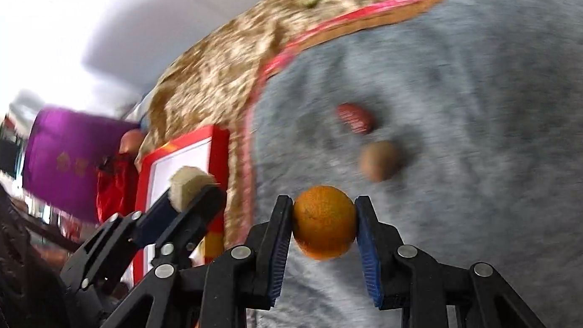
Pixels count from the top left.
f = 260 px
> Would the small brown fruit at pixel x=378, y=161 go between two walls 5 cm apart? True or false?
true
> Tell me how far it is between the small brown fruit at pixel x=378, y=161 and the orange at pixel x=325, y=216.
6.6 cm
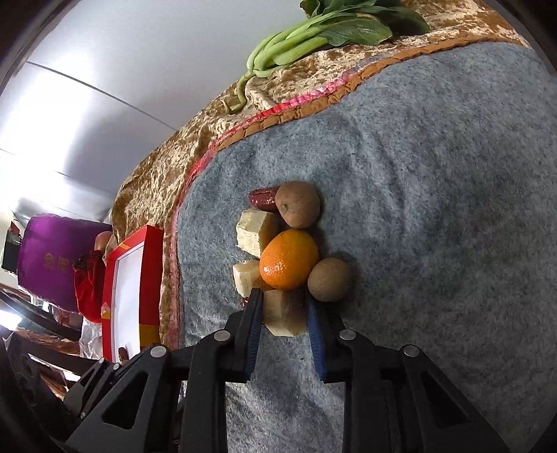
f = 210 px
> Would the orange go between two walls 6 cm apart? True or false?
true
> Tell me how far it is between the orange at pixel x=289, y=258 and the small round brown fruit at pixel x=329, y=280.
2.2 cm
